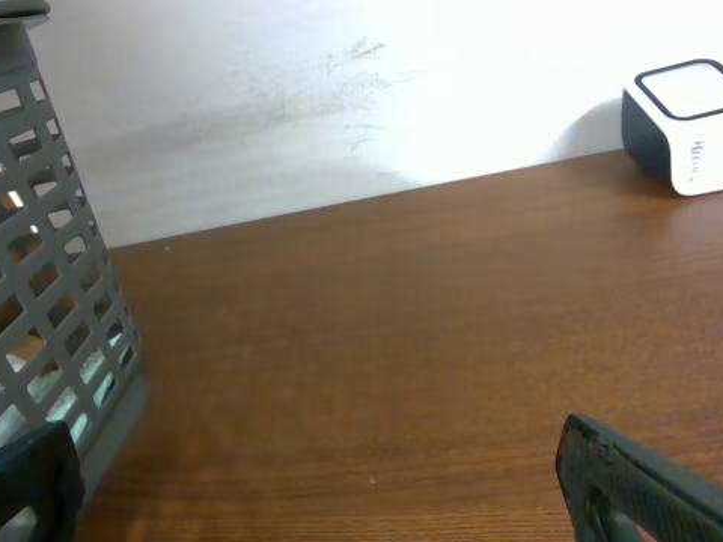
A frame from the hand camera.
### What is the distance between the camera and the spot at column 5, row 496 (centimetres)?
around 7.1 cm

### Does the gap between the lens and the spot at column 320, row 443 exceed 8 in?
yep

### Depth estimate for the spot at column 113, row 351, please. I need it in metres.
around 0.342 m

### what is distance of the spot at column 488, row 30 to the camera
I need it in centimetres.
around 53.0 cm

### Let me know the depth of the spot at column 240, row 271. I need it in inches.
around 21.2 in

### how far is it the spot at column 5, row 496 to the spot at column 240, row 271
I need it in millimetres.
around 475 mm

